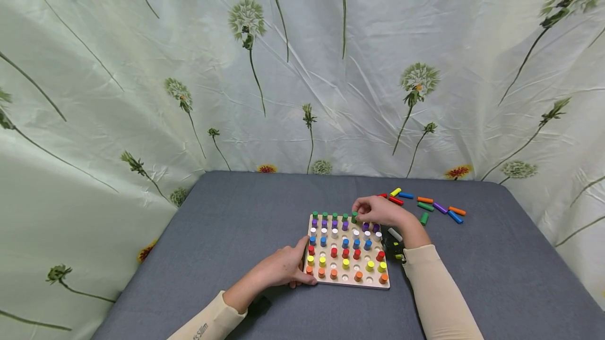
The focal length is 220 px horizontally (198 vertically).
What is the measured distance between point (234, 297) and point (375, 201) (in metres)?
0.37

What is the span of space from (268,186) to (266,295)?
35.8 cm

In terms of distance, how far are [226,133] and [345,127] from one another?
363mm

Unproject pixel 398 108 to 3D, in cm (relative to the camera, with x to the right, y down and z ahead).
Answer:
(23.2, -17.1, 55.6)

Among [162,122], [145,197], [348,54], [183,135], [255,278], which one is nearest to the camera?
[255,278]

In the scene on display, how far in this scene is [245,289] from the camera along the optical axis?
397mm

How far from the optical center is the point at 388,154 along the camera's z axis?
67.8cm

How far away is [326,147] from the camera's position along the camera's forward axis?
2.221ft

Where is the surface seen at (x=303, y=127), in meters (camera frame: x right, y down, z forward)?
(-0.008, -0.136, 0.635)

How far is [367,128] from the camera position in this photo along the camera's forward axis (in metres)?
0.63

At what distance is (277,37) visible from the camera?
1.573ft

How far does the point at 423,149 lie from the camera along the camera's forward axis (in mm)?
633

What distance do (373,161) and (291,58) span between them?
1.337ft

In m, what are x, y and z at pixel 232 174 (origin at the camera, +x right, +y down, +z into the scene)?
(-0.262, 0.016, 0.793)

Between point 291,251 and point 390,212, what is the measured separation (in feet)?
0.78

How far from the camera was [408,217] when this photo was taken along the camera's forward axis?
0.47 metres

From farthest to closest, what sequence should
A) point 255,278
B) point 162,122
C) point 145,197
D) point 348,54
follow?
point 162,122 > point 145,197 > point 348,54 > point 255,278

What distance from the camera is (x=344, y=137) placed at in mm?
656

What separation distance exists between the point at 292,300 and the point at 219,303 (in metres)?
0.15

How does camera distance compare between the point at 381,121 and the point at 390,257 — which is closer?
the point at 390,257

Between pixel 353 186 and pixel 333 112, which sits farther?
pixel 353 186

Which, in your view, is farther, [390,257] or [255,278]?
[390,257]

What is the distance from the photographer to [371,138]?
64.9cm
